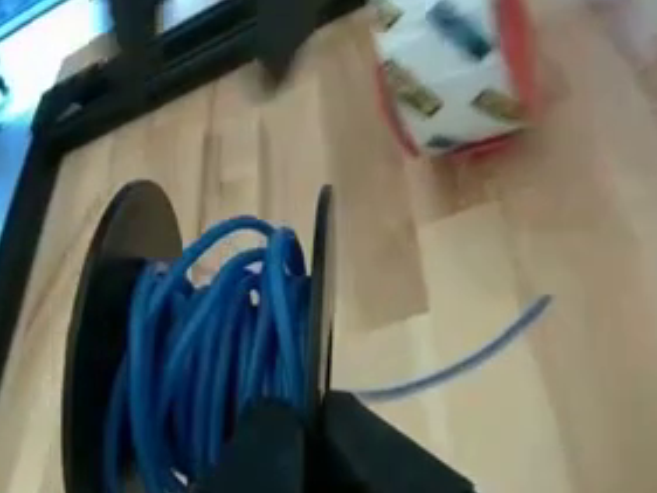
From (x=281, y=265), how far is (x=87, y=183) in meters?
0.467

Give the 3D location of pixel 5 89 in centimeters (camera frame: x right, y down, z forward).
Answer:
(-137.7, -67.2, 313.3)

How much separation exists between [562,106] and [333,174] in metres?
0.122

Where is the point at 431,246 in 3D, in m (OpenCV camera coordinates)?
(0.047, 0.001, 0.368)

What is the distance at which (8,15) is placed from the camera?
3.292 metres

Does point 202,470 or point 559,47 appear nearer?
point 202,470

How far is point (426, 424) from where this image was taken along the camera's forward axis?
307 mm

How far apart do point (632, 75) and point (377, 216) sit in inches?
5.28

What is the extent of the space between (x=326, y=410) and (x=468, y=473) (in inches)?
8.08

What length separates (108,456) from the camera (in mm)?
116

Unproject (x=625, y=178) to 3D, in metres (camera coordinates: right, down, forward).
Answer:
(0.125, -0.028, 0.346)

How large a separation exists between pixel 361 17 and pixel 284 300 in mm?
441

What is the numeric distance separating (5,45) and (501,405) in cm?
357.2

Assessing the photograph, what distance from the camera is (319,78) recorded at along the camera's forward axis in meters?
0.504

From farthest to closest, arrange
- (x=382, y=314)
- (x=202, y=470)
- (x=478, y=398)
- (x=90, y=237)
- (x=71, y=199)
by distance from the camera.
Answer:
1. (x=71, y=199)
2. (x=90, y=237)
3. (x=382, y=314)
4. (x=478, y=398)
5. (x=202, y=470)

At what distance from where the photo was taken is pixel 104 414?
0.120 meters

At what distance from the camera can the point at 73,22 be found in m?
3.188

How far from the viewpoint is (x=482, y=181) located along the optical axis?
0.381 metres

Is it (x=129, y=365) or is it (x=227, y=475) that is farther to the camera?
(x=129, y=365)

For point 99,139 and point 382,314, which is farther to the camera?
point 99,139

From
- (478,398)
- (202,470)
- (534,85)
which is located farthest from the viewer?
(534,85)

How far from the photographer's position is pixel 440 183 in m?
0.393

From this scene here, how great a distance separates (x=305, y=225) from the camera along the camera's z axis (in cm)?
41.9
